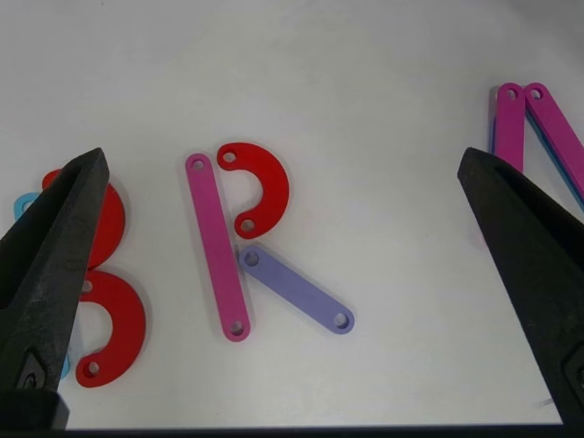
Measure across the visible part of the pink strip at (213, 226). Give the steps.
Real size ≈ 13.0 cm
Endpoints: (196, 154), (240, 340)
Size in pixels = √((240 - 196)² + (340 - 154)²) = 191 px
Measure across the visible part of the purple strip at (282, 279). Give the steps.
Real size ≈ 8.9 cm
Endpoints: (240, 250), (351, 327)
Size in pixels = √((351 - 240)² + (327 - 250)²) = 135 px
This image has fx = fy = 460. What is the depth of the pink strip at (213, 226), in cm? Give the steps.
Depth = focal length · real size / size in pixels = 460 · 13.0 / 191 = 31.3 cm
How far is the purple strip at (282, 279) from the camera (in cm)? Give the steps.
Depth = focal length · real size / size in pixels = 460 · 8.9 / 135 = 30.3 cm
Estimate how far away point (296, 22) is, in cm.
36.4
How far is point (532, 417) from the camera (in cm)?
29.2
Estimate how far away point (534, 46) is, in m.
0.369
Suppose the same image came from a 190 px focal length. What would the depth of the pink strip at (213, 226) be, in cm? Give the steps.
Depth = focal length · real size / size in pixels = 190 · 13.0 / 191 = 12.9 cm
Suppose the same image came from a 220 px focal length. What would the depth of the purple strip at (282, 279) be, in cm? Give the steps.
Depth = focal length · real size / size in pixels = 220 · 8.9 / 135 = 14.5 cm
